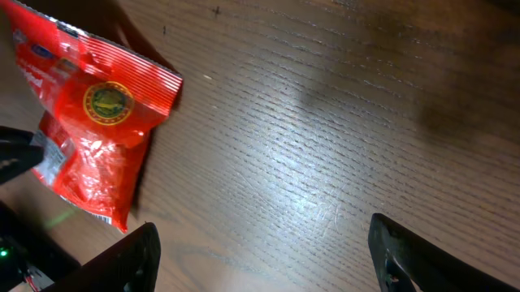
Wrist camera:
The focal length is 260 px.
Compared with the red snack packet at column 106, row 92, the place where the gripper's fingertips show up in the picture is lower.
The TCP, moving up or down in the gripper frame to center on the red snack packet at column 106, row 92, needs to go 3 centimeters up.
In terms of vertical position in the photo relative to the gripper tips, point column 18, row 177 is further up.
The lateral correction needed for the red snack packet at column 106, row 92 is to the left.
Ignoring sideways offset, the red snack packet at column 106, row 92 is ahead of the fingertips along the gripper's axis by 10 centimeters.
